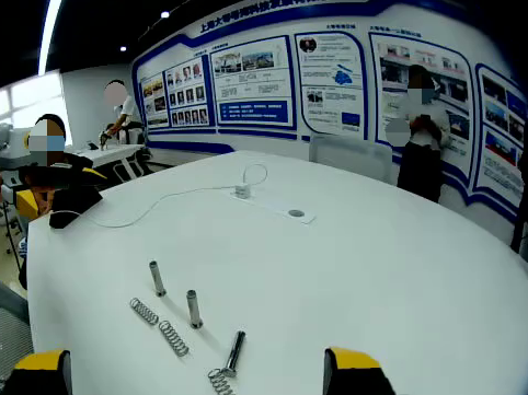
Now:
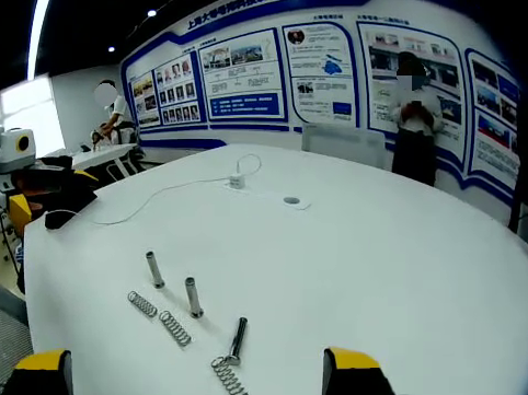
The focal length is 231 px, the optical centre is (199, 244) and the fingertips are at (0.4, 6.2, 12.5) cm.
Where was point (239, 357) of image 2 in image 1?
[235, 369]
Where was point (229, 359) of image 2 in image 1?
[225, 371]
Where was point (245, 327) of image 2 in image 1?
[243, 341]
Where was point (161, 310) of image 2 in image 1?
[161, 319]
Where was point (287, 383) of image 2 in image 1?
out of view
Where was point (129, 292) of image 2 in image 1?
[132, 299]
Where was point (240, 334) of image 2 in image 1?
[237, 347]
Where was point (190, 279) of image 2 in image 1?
[191, 292]
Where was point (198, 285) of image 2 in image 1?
[199, 295]
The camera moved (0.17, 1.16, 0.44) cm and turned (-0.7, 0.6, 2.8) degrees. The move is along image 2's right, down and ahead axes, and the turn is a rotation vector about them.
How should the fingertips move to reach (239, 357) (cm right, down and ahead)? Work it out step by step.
Same point in image 1: (235, 369)
Lens distortion: too large to triangulate
Depth by eye ≈ 22.4 cm
Right of the camera ≈ 4.3 cm
Down from the camera ≈ 12.1 cm
Offset = (right, down, depth) - fingertips = (4.3, 12.1, 22.4) - (0.4, 6.2, 12.5) = (3.9, 5.9, 9.9) cm
Is that point where the fingertips would close? no
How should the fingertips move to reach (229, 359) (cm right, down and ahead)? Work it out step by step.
Same point in image 1: (225, 371)
Lens distortion: too large to triangulate
Depth by eye ≈ 21.7 cm
Right of the camera ≈ 3.1 cm
Down from the camera ≈ 11.9 cm
Offset = (right, down, depth) - fingertips = (3.1, 11.9, 21.7) - (0.4, 6.2, 12.5) = (2.7, 5.7, 9.2) cm
Is that point where the fingertips would close? no
